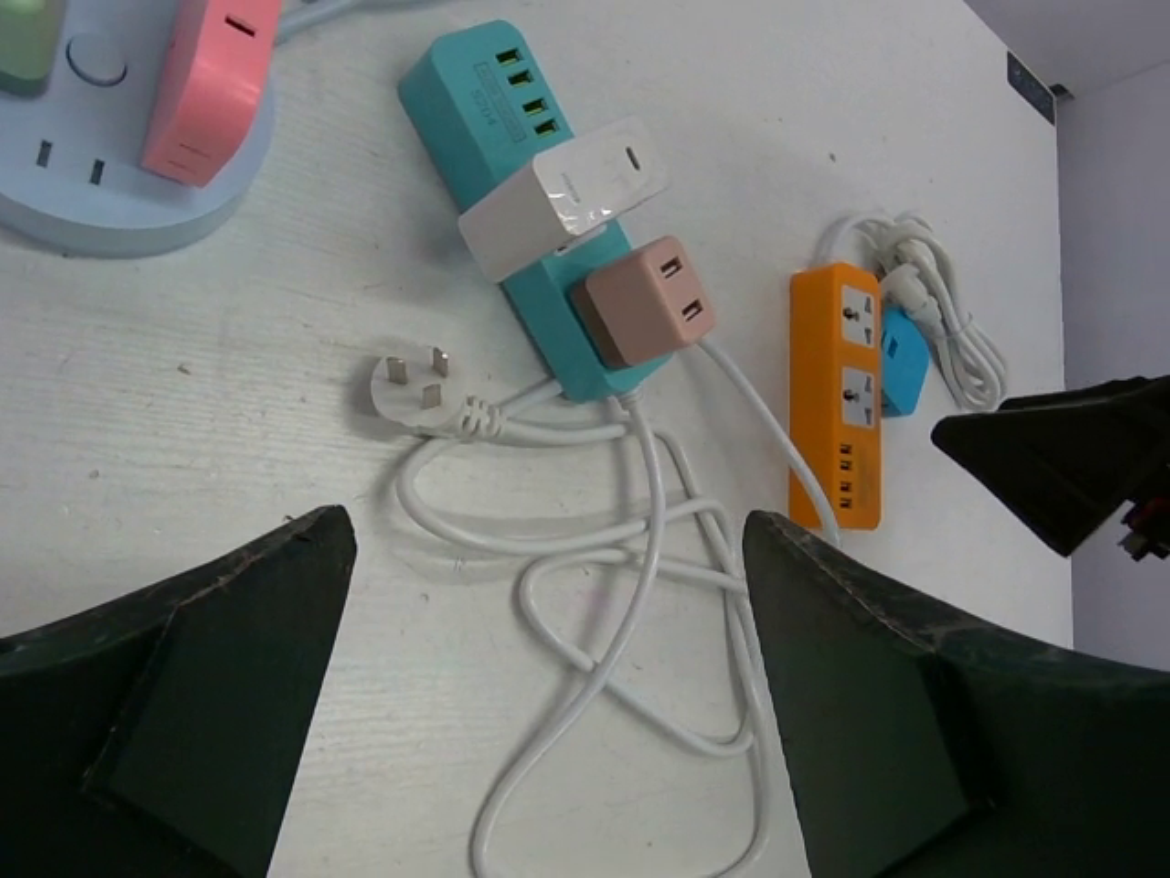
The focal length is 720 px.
viewer distance to the white charger: 233 mm
the white charger width, estimated: 29 mm
longest extent of the white charger: 75 mm
depth reading for the pinkish-brown USB adapter: 271 mm
